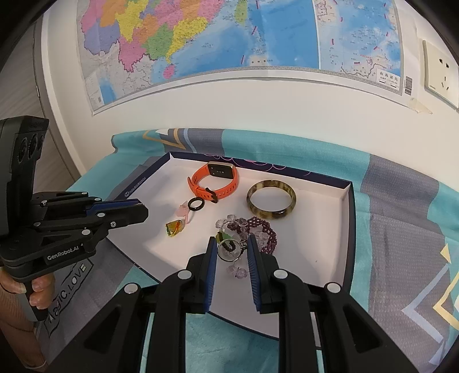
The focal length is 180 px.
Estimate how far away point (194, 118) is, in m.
0.327
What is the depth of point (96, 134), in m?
0.582
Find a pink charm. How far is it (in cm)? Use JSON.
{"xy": [182, 211], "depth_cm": 21.8}
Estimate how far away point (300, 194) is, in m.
0.215
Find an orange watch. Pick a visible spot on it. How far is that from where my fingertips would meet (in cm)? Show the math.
Where the fingertips would meet: pixel (232, 246), depth: about 12.9 cm
Orange watch: pixel (214, 169), depth: about 25.8 cm
Forward = object depth - fingertip depth = 25.8 - 12.9 = 12.9 cm
Right of the fingertips: about -2.5 cm
Down from the fingertips: about -8.0 cm
Total distance = sqrt(forward^2 + right^2 + down^2) = sqrt(12.9^2 + (-2.5)^2 + (-8.0)^2) = 15.4 cm
